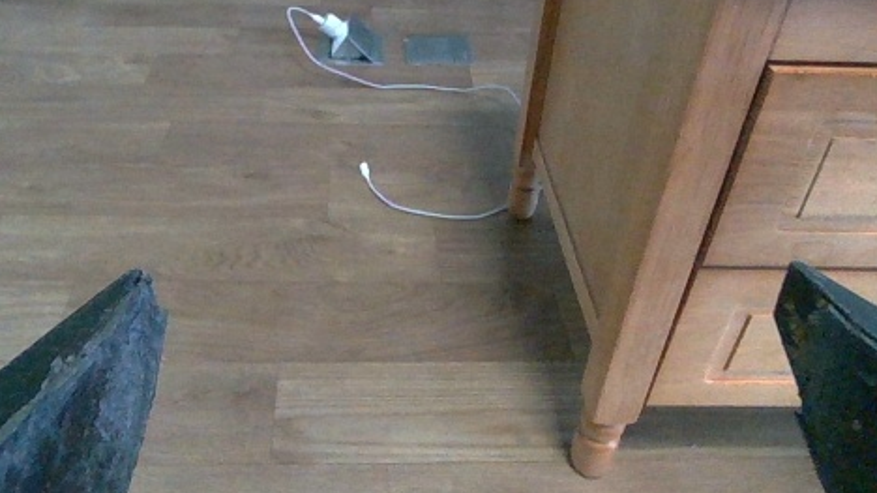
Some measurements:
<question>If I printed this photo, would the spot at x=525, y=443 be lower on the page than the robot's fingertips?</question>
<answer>yes</answer>
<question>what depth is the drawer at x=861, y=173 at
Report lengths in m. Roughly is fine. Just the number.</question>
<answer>0.45</answer>
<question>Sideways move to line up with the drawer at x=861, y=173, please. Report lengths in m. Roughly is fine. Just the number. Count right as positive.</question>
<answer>0.28</answer>
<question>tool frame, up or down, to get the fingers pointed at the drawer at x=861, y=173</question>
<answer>down</answer>
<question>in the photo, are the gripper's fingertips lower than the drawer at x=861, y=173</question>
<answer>yes</answer>
